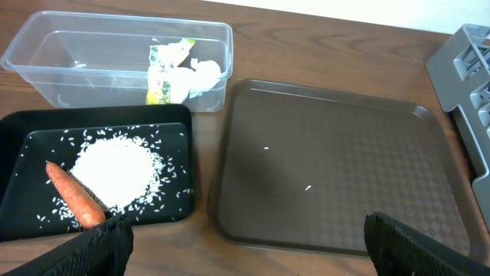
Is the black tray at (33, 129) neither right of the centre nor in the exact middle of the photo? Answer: yes
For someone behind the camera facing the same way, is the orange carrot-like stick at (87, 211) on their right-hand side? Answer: no
